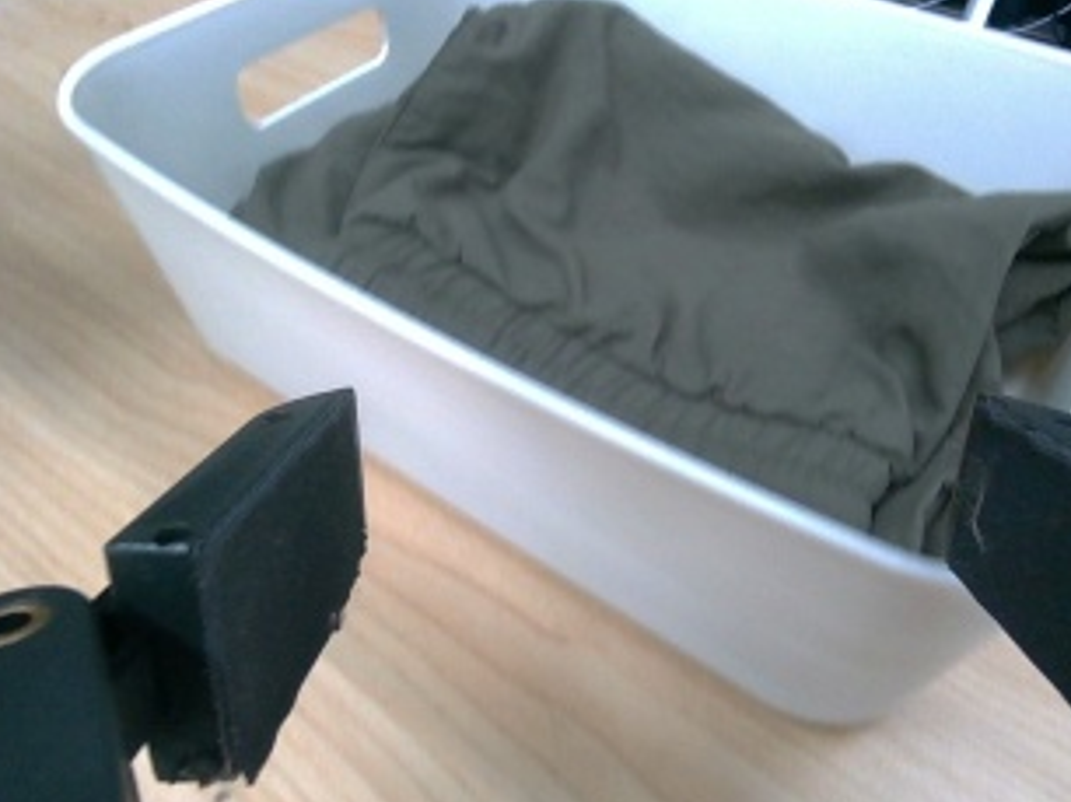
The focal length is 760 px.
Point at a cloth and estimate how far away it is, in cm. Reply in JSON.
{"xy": [778, 299], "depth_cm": 25.8}
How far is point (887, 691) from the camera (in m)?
0.164
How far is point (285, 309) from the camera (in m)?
0.184
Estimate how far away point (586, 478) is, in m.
0.154
